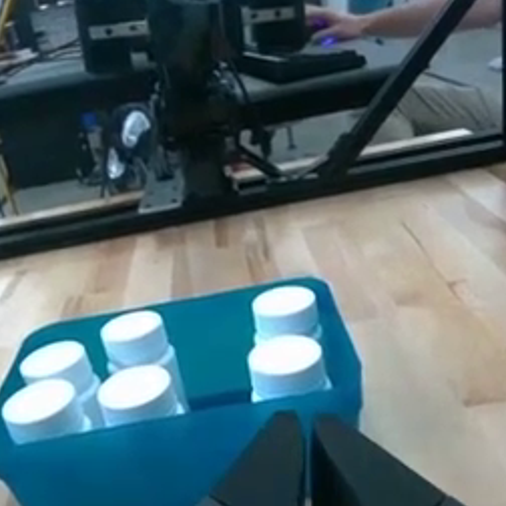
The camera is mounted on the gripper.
(1) How wide do my fingers need to spread to hold the bottle @ 288,364?
Solution: 0.034 metres
